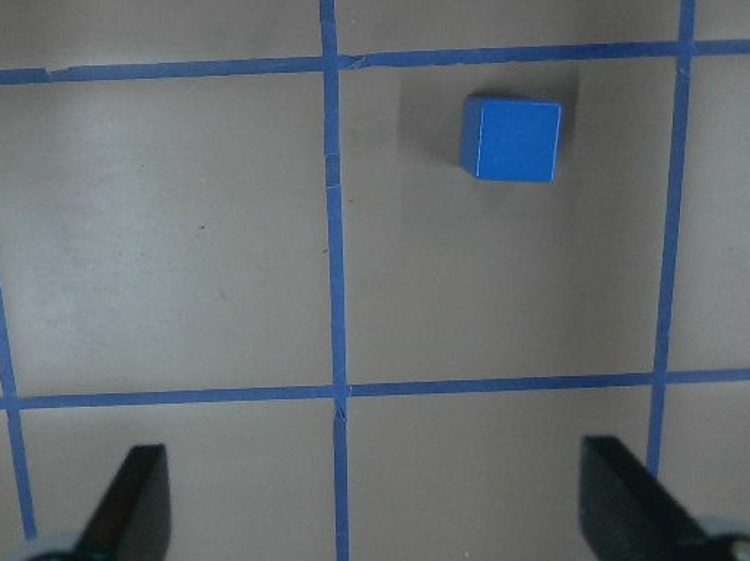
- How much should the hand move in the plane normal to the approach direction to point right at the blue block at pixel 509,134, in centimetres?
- To center the blue block at pixel 509,134 on the tool axis, the gripper moves 10.4 cm to the right and 8.1 cm up.
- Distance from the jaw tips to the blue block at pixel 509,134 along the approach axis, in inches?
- The blue block at pixel 509,134 is 10.3 in ahead.
